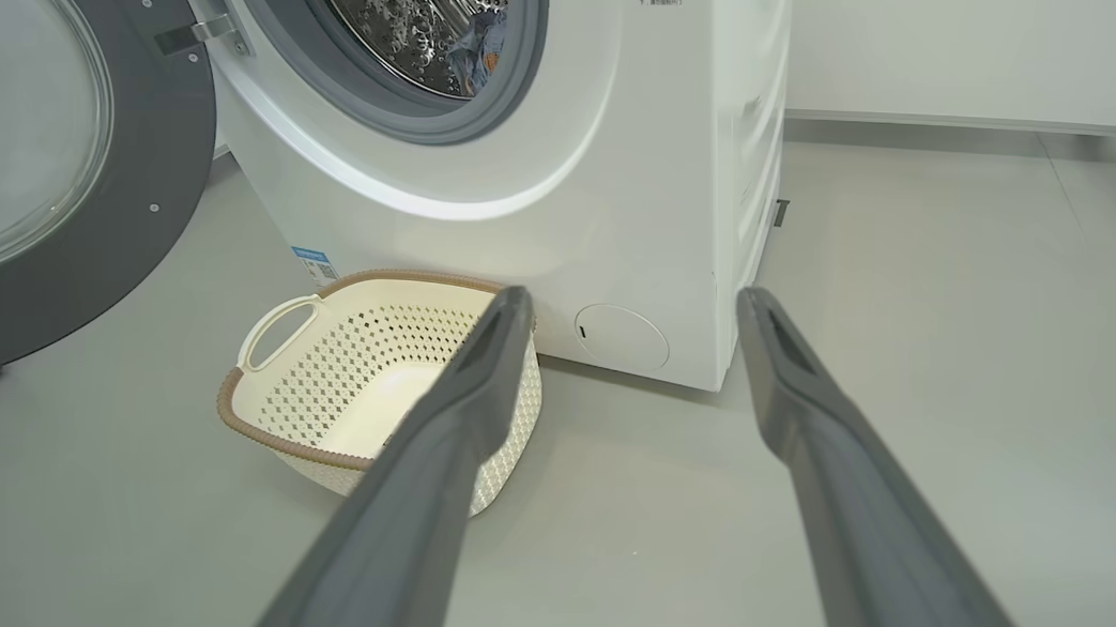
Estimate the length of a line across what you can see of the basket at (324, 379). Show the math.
Actual size ~ 24.2 cm
Opposite edges: (273, 450), (404, 271)
Apparent size = sqrt((404 - 273)**2 + (450 - 271)**2) = 222 px
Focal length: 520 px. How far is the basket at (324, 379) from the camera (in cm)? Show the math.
Distance = focal length * actual size / apparent size = 520 * 24.2 / 222 = 56.7 cm
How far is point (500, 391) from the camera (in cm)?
9.2
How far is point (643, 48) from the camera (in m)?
0.371
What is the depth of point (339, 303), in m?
0.631
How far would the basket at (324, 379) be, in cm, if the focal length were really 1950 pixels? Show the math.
Distance = focal length * actual size / apparent size = 1950 * 24.2 / 222 = 212.6 cm
